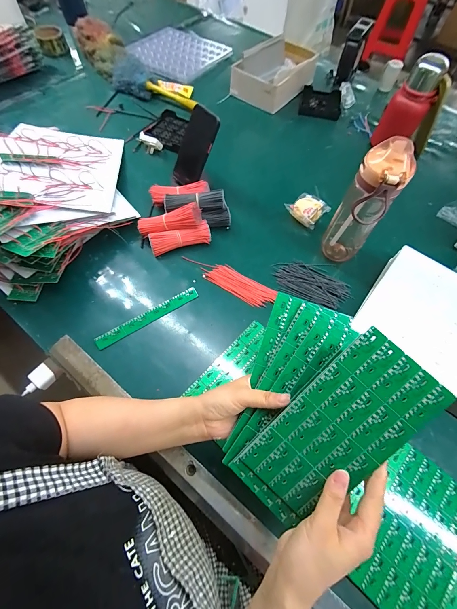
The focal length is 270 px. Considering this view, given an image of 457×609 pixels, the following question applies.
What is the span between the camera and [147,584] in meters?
0.207

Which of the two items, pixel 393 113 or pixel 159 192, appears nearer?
pixel 159 192

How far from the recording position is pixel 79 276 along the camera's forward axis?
1.671 ft

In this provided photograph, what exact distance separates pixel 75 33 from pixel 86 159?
601mm

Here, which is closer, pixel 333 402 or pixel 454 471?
pixel 333 402

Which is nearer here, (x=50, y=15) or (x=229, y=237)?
(x=229, y=237)

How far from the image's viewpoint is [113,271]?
20.55 inches

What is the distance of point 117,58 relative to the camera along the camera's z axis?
2.630ft

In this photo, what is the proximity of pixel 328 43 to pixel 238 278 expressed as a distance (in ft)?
7.919

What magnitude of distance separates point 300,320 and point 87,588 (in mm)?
299

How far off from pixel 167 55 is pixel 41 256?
33.11 inches

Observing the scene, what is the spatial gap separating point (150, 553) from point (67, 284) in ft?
1.443

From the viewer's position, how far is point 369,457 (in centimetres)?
25.8

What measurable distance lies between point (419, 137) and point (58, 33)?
1.092m

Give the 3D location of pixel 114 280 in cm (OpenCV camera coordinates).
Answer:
(-21.7, -4.3, 51.1)

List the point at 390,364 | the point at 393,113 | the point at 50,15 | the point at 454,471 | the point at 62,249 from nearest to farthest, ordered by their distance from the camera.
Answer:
1. the point at 390,364
2. the point at 454,471
3. the point at 62,249
4. the point at 393,113
5. the point at 50,15

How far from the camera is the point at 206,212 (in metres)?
0.550

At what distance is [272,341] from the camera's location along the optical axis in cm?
33.4

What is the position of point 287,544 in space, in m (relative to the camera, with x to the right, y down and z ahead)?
(0.055, 0.227, 0.240)

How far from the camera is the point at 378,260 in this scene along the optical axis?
55.8 cm

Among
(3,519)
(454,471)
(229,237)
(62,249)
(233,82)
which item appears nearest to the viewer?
(3,519)

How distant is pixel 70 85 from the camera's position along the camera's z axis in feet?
2.639

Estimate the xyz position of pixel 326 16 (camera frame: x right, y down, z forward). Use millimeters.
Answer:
(640, -1877, 1874)
